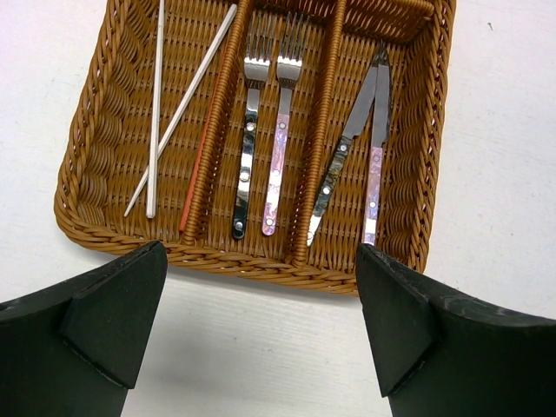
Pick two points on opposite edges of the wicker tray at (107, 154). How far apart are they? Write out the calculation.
Physical size ≈ 29.7 cm
Opposite edges: (76, 112), (439, 151)
Apparent size = √((439 − 76)² + (151 − 112)²) = 365 px
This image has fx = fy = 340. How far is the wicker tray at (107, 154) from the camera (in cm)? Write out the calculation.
Depth = focal length × physical size / apparent size = 340 × 29.7 / 365 = 27.7 cm
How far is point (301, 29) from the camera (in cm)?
34.6
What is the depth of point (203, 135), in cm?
31.0
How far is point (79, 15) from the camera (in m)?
0.328
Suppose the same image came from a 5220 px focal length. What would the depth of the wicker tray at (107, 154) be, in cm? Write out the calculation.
Depth = focal length × physical size / apparent size = 5220 × 29.7 / 365 = 424.8 cm
